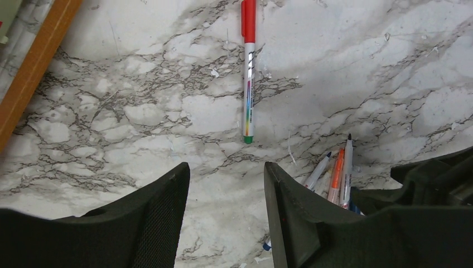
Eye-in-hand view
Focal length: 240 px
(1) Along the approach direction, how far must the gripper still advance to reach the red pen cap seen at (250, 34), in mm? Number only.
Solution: 145
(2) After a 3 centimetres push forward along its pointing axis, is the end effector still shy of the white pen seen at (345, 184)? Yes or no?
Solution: yes
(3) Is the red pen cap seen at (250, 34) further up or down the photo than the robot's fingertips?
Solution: up
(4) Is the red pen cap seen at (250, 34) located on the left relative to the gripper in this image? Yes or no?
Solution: no
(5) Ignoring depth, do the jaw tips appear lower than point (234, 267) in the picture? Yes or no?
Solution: no
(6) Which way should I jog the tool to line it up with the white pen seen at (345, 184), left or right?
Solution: right
